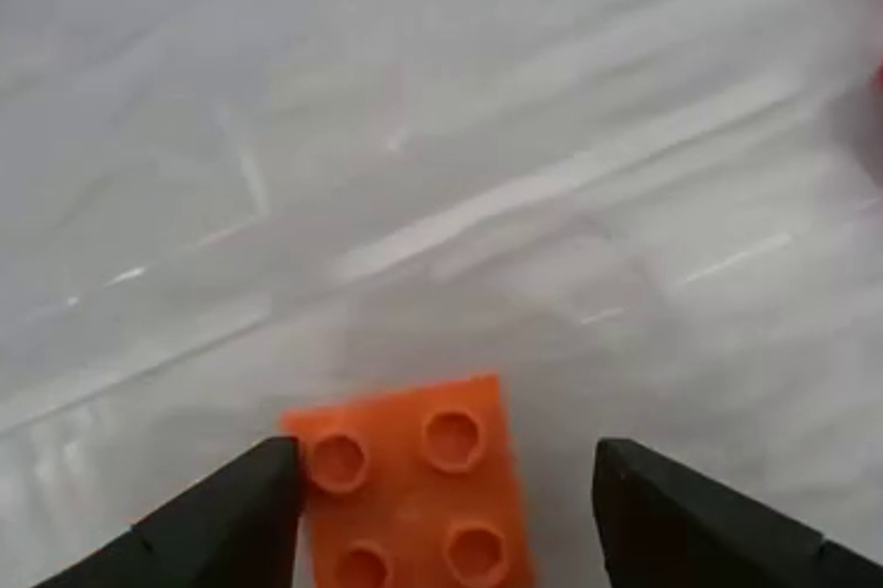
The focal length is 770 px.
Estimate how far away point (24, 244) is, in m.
0.134
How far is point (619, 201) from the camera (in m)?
0.125
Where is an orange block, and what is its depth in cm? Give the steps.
Position in the image: (416, 499)
Edges: (308, 522), (518, 479)
Size in pixels = √((518 - 308)² + (522 - 479)²) = 214 px
Actual size ≈ 2.9 cm
Depth = focal length · actual size / size in pixels = 770 · 2.9 / 214 = 10.4 cm
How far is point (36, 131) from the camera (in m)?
0.134
